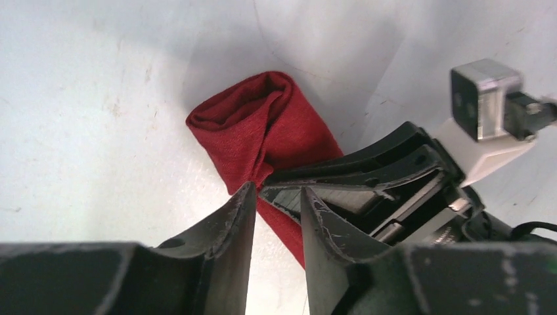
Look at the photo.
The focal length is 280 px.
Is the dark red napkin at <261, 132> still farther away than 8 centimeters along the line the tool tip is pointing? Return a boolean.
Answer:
false
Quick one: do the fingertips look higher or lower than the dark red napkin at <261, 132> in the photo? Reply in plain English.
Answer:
In the photo, the fingertips appear lower than the dark red napkin at <261, 132>.
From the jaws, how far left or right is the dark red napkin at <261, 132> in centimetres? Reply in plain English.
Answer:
Measured sideways from the fingers, the position of the dark red napkin at <261, 132> is 1.0 centimeters to the left.
